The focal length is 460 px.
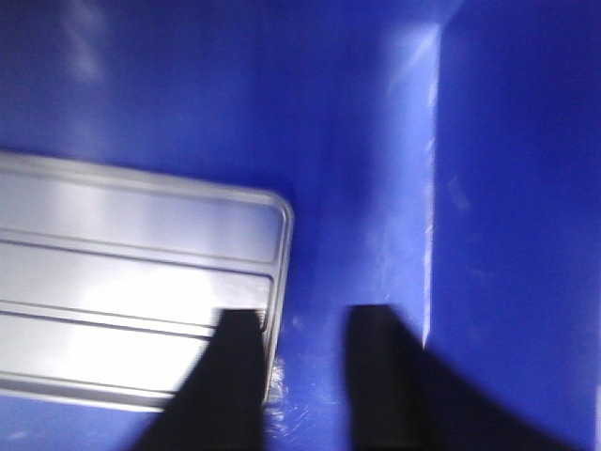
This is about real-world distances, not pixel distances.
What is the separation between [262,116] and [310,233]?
0.292 feet

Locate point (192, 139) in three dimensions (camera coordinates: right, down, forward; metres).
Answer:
(-0.074, -0.048, 0.320)

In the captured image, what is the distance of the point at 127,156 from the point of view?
0.315 metres

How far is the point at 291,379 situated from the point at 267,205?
11.2cm

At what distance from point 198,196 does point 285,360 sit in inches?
4.81

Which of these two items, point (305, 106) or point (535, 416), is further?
point (305, 106)

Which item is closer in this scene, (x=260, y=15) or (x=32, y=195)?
(x=32, y=195)

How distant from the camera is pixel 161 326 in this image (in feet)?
0.964

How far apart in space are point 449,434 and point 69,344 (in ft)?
0.958

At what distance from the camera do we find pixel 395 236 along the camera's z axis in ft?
1.050

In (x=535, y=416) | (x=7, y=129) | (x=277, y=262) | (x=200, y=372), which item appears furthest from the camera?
(x=7, y=129)

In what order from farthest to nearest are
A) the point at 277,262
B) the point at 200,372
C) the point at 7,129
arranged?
the point at 7,129, the point at 277,262, the point at 200,372

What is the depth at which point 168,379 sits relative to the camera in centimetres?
28.6

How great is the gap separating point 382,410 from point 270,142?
261 mm

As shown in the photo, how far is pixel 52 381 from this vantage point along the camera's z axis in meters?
0.294

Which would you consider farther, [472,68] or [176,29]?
[176,29]

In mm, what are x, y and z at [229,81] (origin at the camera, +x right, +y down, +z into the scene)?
(-49, -90, 326)

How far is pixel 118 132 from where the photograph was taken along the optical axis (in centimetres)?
31.8

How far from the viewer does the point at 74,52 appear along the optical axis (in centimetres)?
32.2

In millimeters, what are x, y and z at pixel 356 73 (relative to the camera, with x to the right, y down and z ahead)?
(41, -96, 331)

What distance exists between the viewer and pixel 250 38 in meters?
0.328

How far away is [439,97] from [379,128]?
44 millimetres

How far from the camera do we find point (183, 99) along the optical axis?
32.3 centimetres
